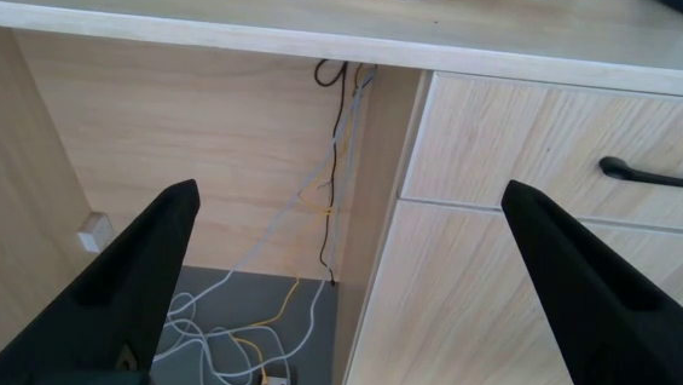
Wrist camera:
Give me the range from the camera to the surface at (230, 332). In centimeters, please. About 113.4 centimeters from the camera.
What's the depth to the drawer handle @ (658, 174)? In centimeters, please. It's 37.1 centimeters away.
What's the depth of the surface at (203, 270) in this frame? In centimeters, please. Its depth is about 126.5 centimeters.
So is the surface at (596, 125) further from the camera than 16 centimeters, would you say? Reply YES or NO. YES
